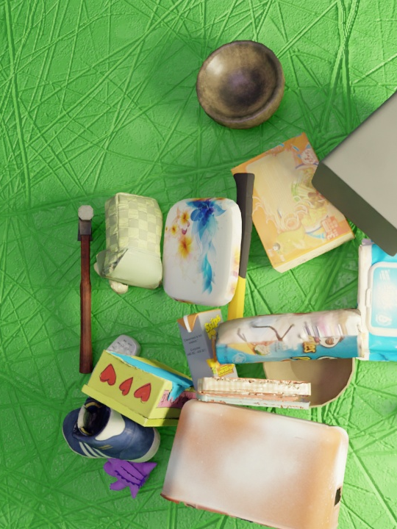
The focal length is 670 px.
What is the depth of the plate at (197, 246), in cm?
117.1
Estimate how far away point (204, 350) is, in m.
1.088
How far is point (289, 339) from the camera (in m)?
1.014
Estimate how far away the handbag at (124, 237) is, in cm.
122.2
